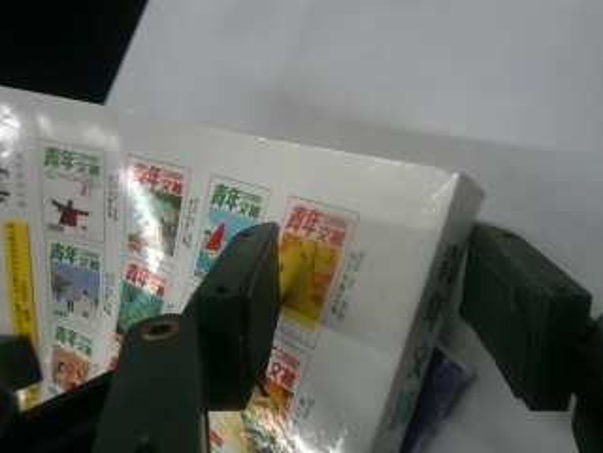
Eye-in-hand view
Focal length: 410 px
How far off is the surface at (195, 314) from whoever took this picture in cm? About 7.0 cm from the camera.
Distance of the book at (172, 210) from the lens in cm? About 13.3 cm.
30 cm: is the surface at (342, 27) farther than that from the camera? no
